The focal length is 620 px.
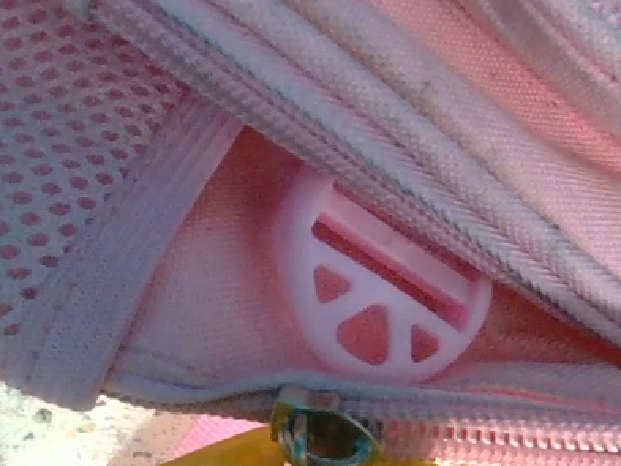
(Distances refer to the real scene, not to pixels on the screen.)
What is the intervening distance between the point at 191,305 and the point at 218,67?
0.106 ft

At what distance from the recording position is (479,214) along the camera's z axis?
85 mm

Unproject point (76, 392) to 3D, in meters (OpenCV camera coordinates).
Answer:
(-0.030, 0.020, 0.077)

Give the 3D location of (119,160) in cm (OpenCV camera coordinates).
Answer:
(-2.7, -1.0, 8.5)

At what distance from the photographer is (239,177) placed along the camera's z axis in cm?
8.9

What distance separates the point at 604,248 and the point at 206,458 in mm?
63

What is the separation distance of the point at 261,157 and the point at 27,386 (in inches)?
1.72

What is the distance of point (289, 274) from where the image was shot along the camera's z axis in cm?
8.9

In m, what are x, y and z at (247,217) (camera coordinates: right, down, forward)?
(-0.009, -0.002, 0.089)

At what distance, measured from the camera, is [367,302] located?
0.298 feet

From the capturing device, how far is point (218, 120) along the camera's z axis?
0.282 ft

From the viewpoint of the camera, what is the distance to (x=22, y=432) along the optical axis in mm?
133

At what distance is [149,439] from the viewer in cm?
14.3

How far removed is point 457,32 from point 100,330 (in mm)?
64

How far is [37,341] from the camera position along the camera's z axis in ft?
0.248

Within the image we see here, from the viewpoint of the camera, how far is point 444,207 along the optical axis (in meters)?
0.084

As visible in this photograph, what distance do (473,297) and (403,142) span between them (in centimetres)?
2.8

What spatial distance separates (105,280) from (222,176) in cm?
2.2
